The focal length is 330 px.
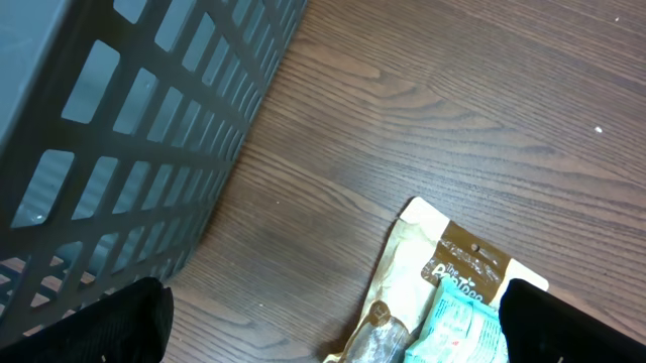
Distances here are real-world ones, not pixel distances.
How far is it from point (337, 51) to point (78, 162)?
27.3cm

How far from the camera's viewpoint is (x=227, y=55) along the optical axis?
0.657ft

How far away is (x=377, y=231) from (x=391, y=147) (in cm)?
8.5

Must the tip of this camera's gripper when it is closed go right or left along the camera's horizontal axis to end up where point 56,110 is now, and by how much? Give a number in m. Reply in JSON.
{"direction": "left", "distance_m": 0.083}

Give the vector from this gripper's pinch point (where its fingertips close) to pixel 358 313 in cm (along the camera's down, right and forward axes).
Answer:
(9.6, 3.4, 23.0)

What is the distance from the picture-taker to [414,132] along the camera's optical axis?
0.329 meters

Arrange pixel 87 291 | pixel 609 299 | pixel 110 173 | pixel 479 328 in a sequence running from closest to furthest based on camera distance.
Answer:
1. pixel 110 173
2. pixel 87 291
3. pixel 479 328
4. pixel 609 299

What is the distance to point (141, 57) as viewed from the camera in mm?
126

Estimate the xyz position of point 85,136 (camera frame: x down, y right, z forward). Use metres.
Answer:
(-0.017, -0.087, 0.117)

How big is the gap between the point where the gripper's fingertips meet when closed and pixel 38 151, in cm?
9.9

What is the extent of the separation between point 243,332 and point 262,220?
0.116 meters

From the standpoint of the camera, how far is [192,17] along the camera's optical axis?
146mm

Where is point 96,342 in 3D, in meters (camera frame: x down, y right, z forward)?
(0.033, -0.048, 0.067)

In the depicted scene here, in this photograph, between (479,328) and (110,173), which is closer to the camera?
(110,173)

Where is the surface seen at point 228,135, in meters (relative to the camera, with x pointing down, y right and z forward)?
(-0.039, -0.080, 0.271)

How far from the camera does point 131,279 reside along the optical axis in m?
0.214

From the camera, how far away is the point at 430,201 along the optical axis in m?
0.326

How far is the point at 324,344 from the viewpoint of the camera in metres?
0.326

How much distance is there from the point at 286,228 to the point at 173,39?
0.221m

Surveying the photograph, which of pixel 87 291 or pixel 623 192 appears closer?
pixel 87 291

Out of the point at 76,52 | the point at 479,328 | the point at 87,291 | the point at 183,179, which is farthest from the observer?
the point at 479,328

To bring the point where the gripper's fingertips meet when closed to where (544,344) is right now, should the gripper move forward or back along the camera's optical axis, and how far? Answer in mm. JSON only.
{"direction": "back", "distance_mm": 19}

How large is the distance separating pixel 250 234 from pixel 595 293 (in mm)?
341

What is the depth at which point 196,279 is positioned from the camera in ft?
1.105

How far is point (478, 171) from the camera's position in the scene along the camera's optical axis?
1.063 feet

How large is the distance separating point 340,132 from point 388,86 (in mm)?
68

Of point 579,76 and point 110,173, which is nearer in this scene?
point 110,173
